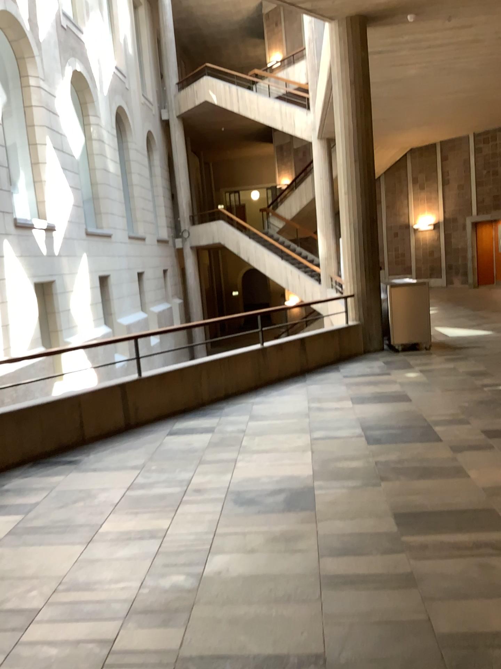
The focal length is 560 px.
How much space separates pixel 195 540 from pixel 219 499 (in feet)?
1.79

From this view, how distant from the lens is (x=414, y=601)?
2.52 meters

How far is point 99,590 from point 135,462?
1.84m

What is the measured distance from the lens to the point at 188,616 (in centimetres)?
254

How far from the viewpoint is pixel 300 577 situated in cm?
277

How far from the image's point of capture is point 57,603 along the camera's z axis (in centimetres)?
273

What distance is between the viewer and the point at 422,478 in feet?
12.5

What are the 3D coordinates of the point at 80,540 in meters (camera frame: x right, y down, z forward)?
(-1.01, 1.28, 3.34)

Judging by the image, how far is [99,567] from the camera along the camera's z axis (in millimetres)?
3025

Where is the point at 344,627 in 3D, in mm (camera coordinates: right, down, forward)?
(405, 1275, 2381)

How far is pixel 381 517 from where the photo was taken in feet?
10.8

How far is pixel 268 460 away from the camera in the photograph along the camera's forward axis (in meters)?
4.39

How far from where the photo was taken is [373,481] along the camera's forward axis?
3820 mm

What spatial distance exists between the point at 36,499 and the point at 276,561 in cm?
202

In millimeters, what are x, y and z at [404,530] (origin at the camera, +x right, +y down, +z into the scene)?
(867, 1135, 3129)
